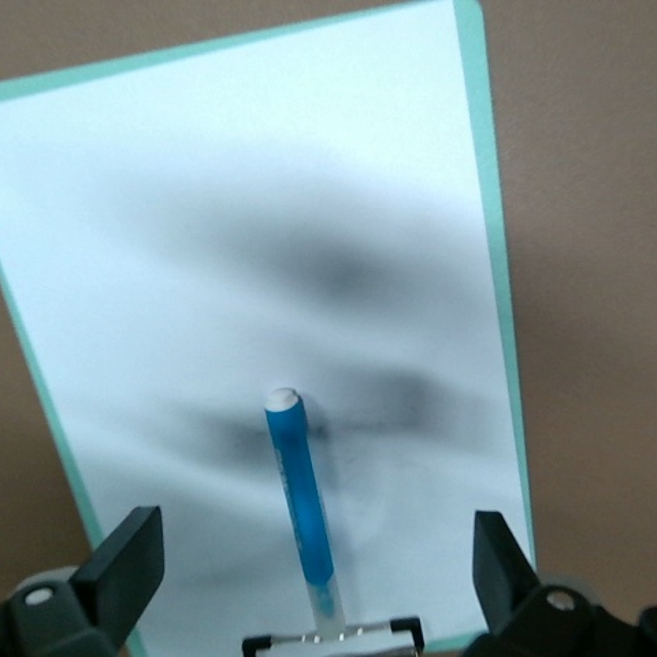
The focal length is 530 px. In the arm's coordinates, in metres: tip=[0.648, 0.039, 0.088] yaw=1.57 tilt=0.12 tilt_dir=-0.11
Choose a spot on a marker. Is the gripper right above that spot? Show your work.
Marker: at (286, 411)
Going straight down, the gripper lands at: (335, 414)
Gap right in the image ≈ -0.021 m
Gap up in the image ≈ 0.007 m
Image right, in the arm's axes = (cos(yaw), sin(yaw)) = (cos(1.57), sin(1.57)) = (0.001, 1.000)
Image up, in the arm's axes = (-sin(yaw), cos(yaw)) = (-1.000, 0.001)
Move = gap right * image right + gap up * image up = -0.021 * (0.001, 1.000) + 0.007 * (-1.000, 0.001) = (-0.007, -0.021) m
New position = tip + move = (0.648, 0.039) + (-0.007, -0.021) = (0.641, 0.018) m
Length of the move = sqrt((-0.007)^2 + (-0.021)^2) = 0.022 m
Lined up (within 0.02 m)? 0.022 >= 0.02, so no
